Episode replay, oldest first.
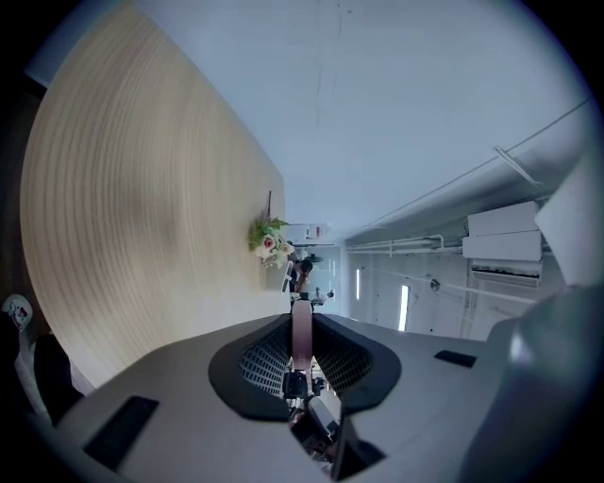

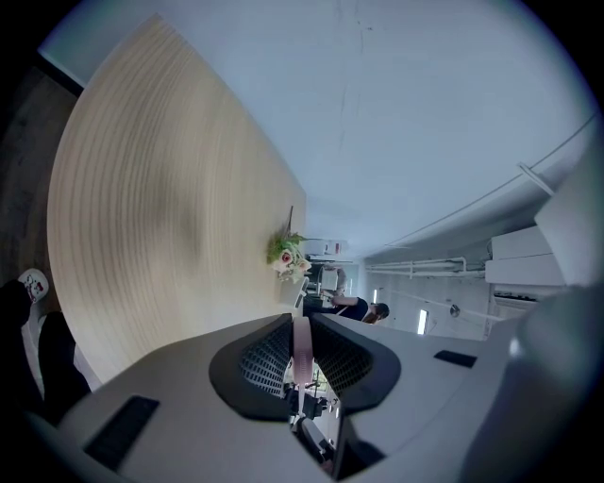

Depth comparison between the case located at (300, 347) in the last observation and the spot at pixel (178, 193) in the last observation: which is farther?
The spot at pixel (178, 193) in the last observation.
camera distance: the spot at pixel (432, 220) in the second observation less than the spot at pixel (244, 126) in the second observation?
No.
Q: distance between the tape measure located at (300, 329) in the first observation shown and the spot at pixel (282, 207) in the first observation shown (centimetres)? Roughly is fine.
85 cm.
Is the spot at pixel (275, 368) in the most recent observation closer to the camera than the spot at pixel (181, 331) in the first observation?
Yes.
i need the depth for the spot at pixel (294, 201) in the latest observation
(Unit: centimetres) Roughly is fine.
68 cm.
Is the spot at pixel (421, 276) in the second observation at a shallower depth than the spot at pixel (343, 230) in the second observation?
No.
